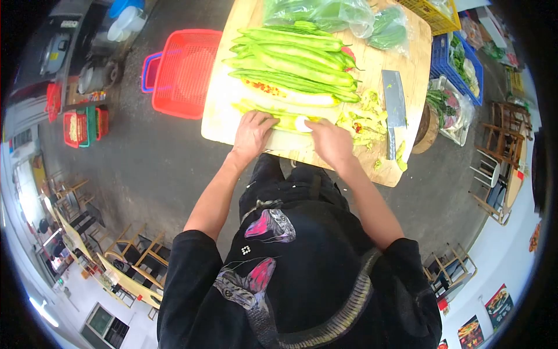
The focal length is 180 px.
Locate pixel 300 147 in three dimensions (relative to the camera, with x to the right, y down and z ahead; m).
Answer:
(0.089, -0.081, 0.579)

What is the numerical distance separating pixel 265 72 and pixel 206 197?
1.154 ft

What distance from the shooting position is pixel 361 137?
0.532 meters

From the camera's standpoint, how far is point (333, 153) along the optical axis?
14.63 inches

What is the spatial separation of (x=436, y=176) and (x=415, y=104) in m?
1.627

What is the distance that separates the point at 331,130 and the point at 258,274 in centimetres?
32.5

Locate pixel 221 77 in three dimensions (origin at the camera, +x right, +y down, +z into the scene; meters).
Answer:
(-0.169, -0.310, 0.508)

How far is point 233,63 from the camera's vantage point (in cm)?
43.0

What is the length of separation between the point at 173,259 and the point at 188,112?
28.04 inches

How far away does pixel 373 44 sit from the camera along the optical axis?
0.398 m

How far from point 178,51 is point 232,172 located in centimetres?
79.8

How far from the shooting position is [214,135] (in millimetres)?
587

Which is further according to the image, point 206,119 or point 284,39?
point 206,119

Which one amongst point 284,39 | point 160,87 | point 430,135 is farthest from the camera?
point 430,135

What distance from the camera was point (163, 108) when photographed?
72.3 centimetres

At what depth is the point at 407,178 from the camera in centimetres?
138.8

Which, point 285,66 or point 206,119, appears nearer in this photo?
point 285,66

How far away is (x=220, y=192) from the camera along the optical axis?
0.382 m

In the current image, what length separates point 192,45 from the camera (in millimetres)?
687

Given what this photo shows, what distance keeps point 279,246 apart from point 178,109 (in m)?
0.792

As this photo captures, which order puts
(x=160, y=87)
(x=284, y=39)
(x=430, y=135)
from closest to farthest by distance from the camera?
(x=284, y=39)
(x=160, y=87)
(x=430, y=135)

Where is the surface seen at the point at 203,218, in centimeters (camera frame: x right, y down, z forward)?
(-14.0, 9.2, 33.0)

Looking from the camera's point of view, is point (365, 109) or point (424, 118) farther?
point (424, 118)
